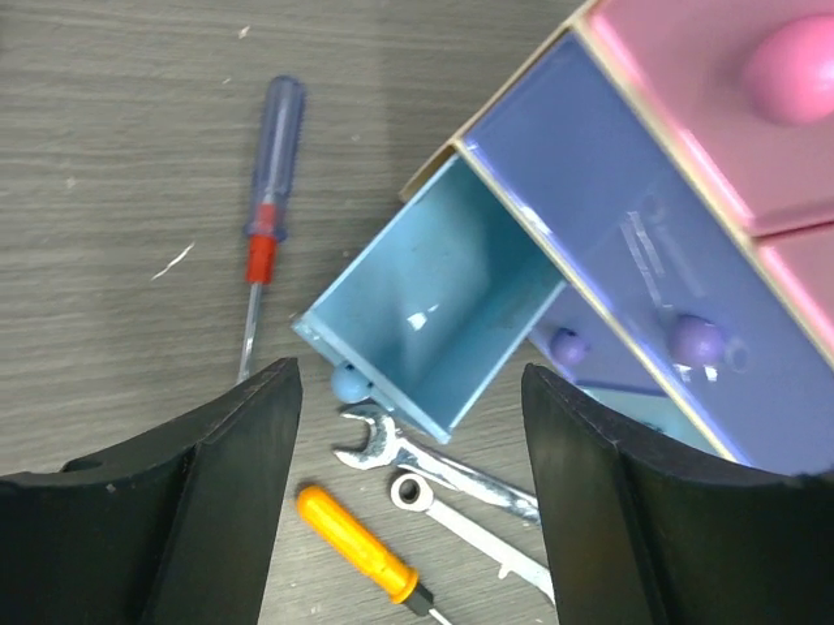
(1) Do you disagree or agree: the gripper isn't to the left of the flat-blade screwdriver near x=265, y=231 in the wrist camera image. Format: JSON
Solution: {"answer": "agree"}
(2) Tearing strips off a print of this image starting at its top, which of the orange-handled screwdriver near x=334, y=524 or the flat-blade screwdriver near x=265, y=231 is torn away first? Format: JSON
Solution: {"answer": "the flat-blade screwdriver"}
